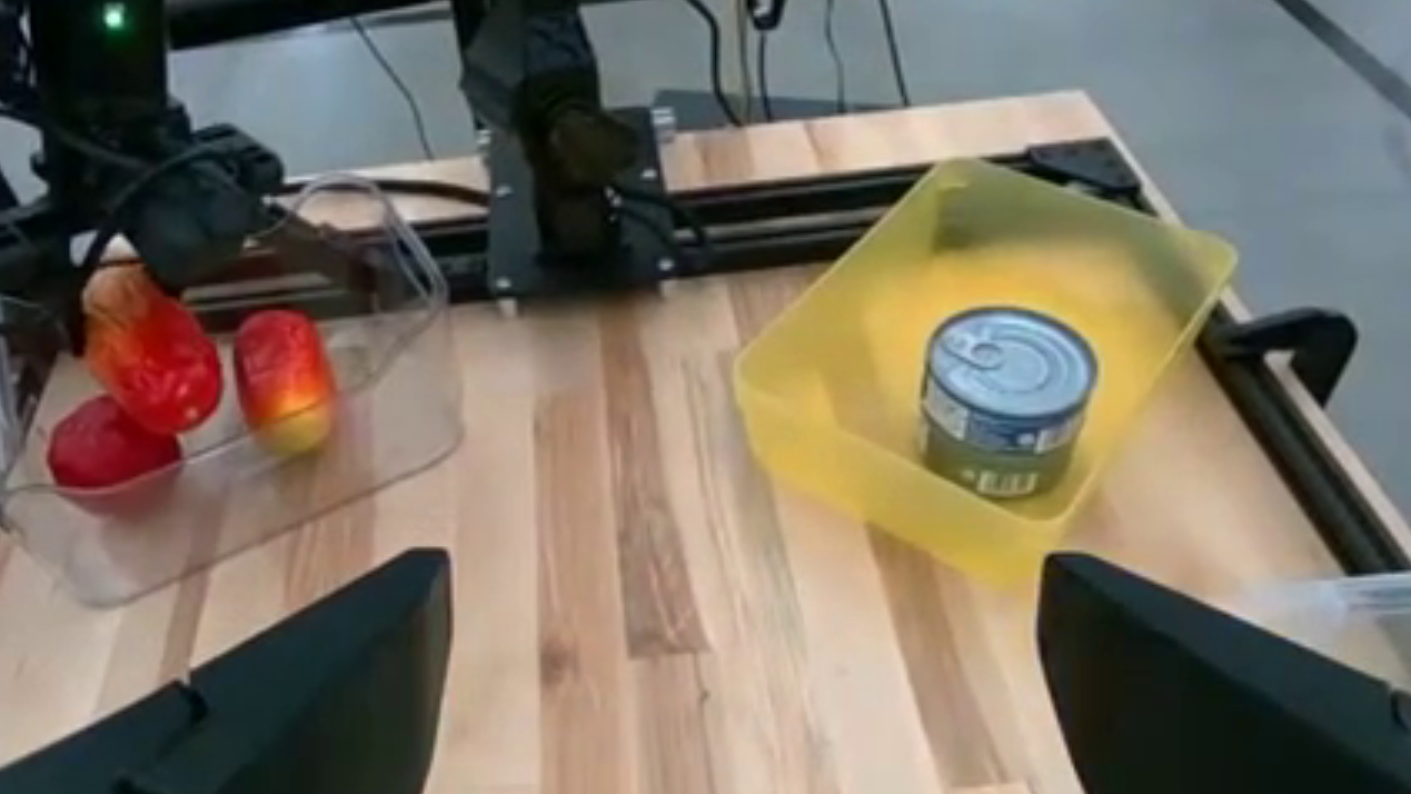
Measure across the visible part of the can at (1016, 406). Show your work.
True size ≈ 8.1 cm
Edge pixels: (925, 378), (1082, 426)
Size in pixels = sqrt((1082 - 925)^2 + (426 - 378)^2) = 164 px
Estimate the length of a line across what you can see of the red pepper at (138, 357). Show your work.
True size ≈ 5.6 cm
Edge pixels: (106, 390), (184, 312)
Size in pixels = sqrt((184 - 106)^2 + (390 - 312)^2) = 110 px
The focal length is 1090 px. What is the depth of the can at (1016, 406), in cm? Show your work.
Depth = focal length * true size / size in pixels = 1090 * 8.1 / 164 = 53.8 cm
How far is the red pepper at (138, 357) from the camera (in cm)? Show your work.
Depth = focal length * true size / size in pixels = 1090 * 5.6 / 110 = 55.5 cm
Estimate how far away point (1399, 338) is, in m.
1.870
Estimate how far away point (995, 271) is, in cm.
71.5
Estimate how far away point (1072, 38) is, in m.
2.665
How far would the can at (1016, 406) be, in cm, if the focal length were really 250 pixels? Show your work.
Depth = focal length * true size / size in pixels = 250 * 8.1 / 164 = 12.3 cm
